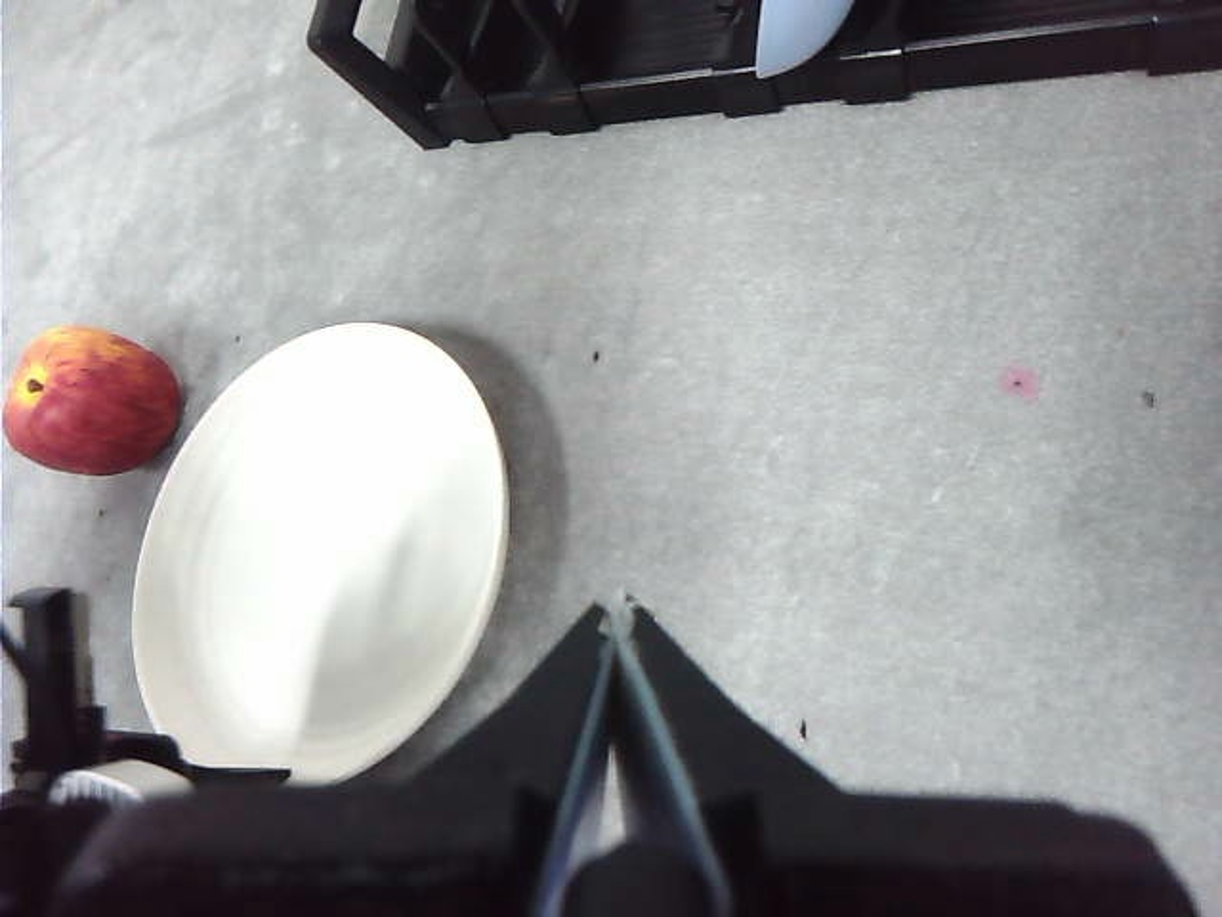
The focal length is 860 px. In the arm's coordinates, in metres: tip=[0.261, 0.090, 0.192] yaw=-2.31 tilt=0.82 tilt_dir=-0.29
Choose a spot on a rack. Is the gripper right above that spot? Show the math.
Rack: at (632, 69)
Where the gripper would land: (866, 725)
Offset right in the picture ≈ -0.068 m
Offset up in the picture ≈ 0.265 m
Picture right, in the arm's axes = (cos(yaw), sin(yaw)) = (cos(-2.31), sin(-2.31)) = (-0.674, -0.739)
Picture up, in the arm's axes = (-sin(yaw), cos(yaw)) = (0.739, -0.674)
Move = offset right * picture right + offset up * picture up = -0.068 * (-0.674, -0.739) + 0.265 * (0.739, -0.674) = (0.242, -0.128) m
Target = tip + move = (0.261, 0.090) + (0.242, -0.128) = (0.503, -0.038) m
Length of the move = sqrt(0.242^2 + (-0.128)^2) = 0.274 m
Lined up (within 0.02 m)? 0.274 >= 0.02, so no
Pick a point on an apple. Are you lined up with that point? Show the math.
Apple: at (84, 398)
Where the gripper would land: (866, 725)
Offset right in the picture ≈ -0.334 m
Offset up in the picture ≈ 0.147 m
Picture right, in the arm's axes = (cos(yaw), sin(yaw)) = (cos(-2.31), sin(-2.31)) = (-0.674, -0.739)
Picture up, in the arm's axes = (-sin(yaw), cos(yaw)) = (0.739, -0.674)
Move = offset right * picture right + offset up * picture up = -0.334 * (-0.674, -0.739) + 0.147 * (0.739, -0.674) = (0.334, 0.148) m
Target = tip + move = (0.261, 0.090) + (0.334, 0.148) = (0.595, 0.238) m
Length of the move = sqrt(0.334^2 + 0.148^2) = 0.365 m
Lined up (within 0.02 m)? 0.365 >= 0.02, so no
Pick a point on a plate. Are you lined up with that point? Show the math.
Plate: at (327, 545)
Where the gripper would land: (866, 725)
Offset right in the picture ≈ -0.232 m
Offset up in the picture ≈ 0.081 m
Picture right, in the arm's axes = (cos(yaw), sin(yaw)) = (cos(-2.31), sin(-2.31)) = (-0.674, -0.739)
Picture up, in the arm's axes = (-sin(yaw), cos(yaw)) = (0.739, -0.674)
Move = offset right * picture right + offset up * picture up = -0.232 * (-0.674, -0.739) + 0.081 * (0.739, -0.674) = (0.216, 0.117) m
Target = tip + move = (0.261, 0.090) + (0.216, 0.117) = (0.477, 0.207) m
Length of the move = sqrt(0.216^2 + 0.117^2) = 0.246 m
Lined up (within 0.02 m)? 0.246 >= 0.02, so no
